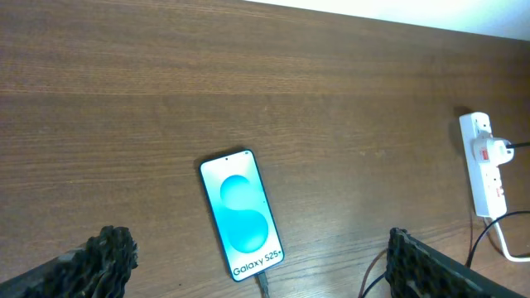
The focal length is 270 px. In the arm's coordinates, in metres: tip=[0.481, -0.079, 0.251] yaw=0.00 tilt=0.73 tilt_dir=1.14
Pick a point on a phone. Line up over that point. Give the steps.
Phone: at (247, 231)
Going straight down, the gripper lands at: (190, 213)
Gap right in the image ≈ 0.072 m
Gap up in the image ≈ -0.023 m
Image right, in the arm's axes = (cos(yaw), sin(yaw)) = (cos(0.00), sin(0.00)) = (1.000, 0.000)
Image up, in the arm's axes = (-sin(yaw), cos(yaw)) = (0.000, 1.000)
Move = gap right × image right + gap up × image up = 0.072 × (1.000, 0.000) + (-0.023) × (0.000, 1.000) = (0.072, -0.023) m
Goal = tip + move = (0.481, -0.079) + (0.072, -0.023) = (0.553, -0.102) m
Length of the move = √(0.072² + (-0.023)²) = 0.076 m
Lined up already (within 0.02 m)? 0.076 ≥ 0.02, so no
